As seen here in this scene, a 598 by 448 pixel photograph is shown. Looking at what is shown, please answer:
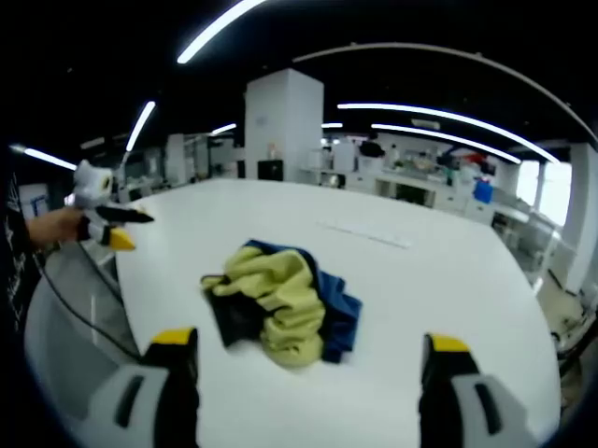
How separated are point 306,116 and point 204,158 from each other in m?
4.10

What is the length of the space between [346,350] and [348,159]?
2.56m

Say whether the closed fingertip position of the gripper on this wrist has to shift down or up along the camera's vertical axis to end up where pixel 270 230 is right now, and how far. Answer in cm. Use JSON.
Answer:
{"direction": "up", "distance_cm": 9.4}

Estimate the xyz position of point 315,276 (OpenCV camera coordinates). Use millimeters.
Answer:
(12, 44, 253)

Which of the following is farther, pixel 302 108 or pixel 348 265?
pixel 302 108

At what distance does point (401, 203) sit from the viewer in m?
0.99

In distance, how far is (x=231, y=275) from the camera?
27.5cm

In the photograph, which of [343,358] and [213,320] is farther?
[213,320]

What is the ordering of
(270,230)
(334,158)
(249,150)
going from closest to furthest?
(270,230) → (334,158) → (249,150)

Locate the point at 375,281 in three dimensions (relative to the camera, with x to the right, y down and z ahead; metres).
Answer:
(0.131, 0.073, 0.355)

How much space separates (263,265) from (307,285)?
0.06 meters

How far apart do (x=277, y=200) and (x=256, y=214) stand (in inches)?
9.09

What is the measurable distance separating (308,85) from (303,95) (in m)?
0.30

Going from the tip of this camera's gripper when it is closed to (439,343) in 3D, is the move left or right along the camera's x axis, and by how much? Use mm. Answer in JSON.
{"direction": "right", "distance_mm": 59}

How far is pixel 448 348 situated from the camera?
70mm

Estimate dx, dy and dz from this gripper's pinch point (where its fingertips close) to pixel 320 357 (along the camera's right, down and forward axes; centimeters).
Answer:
(0.7, 8.4, 8.3)

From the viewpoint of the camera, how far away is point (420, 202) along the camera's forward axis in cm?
287.4

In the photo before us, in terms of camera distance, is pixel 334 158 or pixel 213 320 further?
pixel 334 158

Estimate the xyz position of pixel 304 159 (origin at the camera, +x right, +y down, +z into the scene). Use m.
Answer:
(-0.034, -1.385, 3.031)

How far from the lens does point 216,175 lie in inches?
219.92

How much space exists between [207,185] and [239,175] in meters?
2.24

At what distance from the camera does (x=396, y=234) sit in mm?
563

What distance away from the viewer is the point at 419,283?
34.3 cm

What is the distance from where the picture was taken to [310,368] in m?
0.20

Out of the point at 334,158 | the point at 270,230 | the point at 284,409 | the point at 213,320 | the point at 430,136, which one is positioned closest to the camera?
the point at 284,409

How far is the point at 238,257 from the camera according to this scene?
289 mm

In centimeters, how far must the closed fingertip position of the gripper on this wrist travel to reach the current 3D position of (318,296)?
11.6
